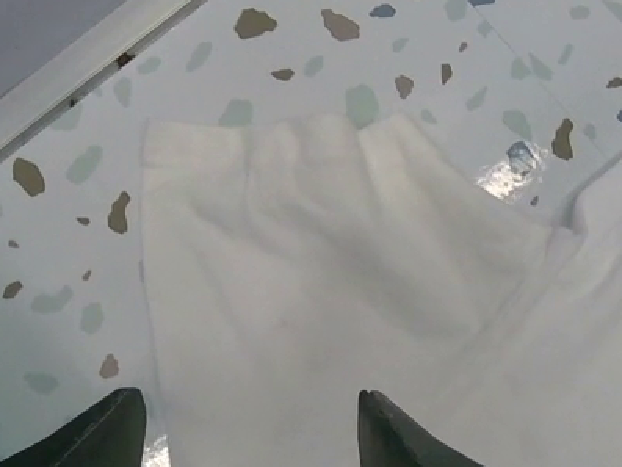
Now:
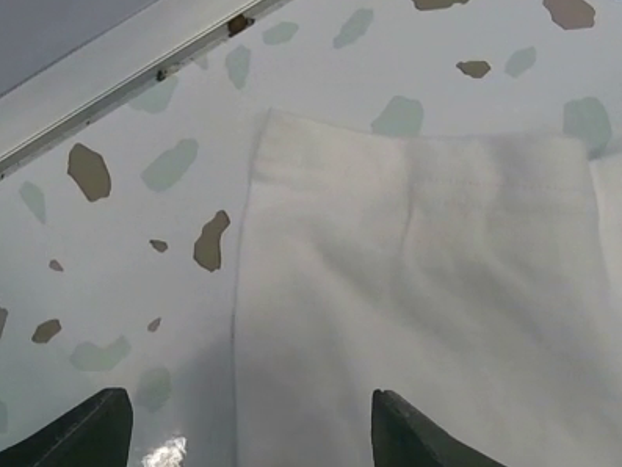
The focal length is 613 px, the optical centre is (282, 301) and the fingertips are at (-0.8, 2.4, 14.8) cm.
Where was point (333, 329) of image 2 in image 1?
[208, 258]
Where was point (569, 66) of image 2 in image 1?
[346, 65]
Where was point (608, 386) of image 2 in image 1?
[389, 271]
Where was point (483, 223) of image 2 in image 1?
[292, 176]
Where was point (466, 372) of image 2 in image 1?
[297, 274]
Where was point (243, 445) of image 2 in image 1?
[158, 347]
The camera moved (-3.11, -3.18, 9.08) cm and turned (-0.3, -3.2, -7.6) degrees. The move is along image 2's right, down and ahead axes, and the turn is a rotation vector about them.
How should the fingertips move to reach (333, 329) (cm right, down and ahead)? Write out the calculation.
Match in image 1: (208, 258)
Lens distortion: small
Without the rotation = (208, 258) rotated by (0.3, 3.2, 7.6) degrees = (249, 248)
Parallax in x = 249 - 333 = -84 px
Pixels from centre = 249 - 282 = -33 px
Depth = (focal length * move right - pixels from centre * move ahead) / parallax = (613 * (-3.11) - (-33) * 9.08) / (-84) = (-1906.43 - (-299.64)) / (-84) = -1606.79 / (-84) = 19.1 cm
Right of the camera = (x - centre x) * depth / focal length = (333 - 282) * 19.1 / 613 = 1.6 cm
Down from the camera = (y - centre y) * depth / focal length = (329 - 301) * 19.1 / 613 = 0.9 cm
Offset = (right, down, depth) - fingertips = (1.6, 0.9, 19.1) - (-0.8, 2.4, 14.8) = (2.4, -1.5, 4.3) cm
Between the fingers? no
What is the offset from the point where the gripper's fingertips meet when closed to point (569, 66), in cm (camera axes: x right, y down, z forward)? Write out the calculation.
Match in image 1: (346, 65)
Lens distortion: small
Without the rotation = (346, 65) rotated by (0.3, 3.2, 7.6) degrees = (412, 72)
Parallax in x = 412 - 569 = -157 px
Pixels from centre = 412 - 282 = 130 px
Depth = (focal length * move right - pixels from centre * move ahead) / parallax = (613 * (-3.11) - 130 * 9.08) / (-157) = (-1906.43 - 1180.4) / (-157) = -3086.83 / (-157) = 19.7 cm
Right of the camera = (x - centre x) * depth / focal length = (569 - 282) * 19.7 / 613 = 9.2 cm
Down from the camera = (y - centre y) * depth / focal length = (66 - 301) * 19.7 / 613 = -7.6 cm
Offset = (right, down, depth) - fingertips = (9.2, -7.6, 19.7) - (-0.8, 2.4, 14.8) = (10.0, -10.0, 4.9) cm
Between the fingers? no
